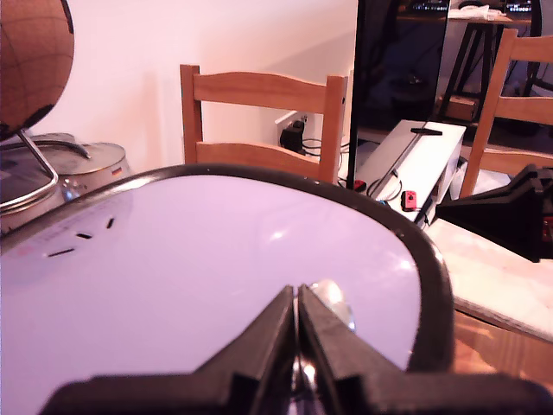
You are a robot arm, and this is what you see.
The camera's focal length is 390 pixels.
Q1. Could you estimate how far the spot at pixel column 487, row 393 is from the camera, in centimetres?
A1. 5.3

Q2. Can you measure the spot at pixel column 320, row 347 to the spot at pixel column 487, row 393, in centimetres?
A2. 4.2

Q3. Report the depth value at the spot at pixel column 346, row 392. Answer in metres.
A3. 0.067

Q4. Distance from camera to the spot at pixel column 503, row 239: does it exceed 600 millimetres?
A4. No

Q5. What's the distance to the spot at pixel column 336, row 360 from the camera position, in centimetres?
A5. 8.4

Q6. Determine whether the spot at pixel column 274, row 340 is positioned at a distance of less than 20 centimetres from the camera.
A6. Yes

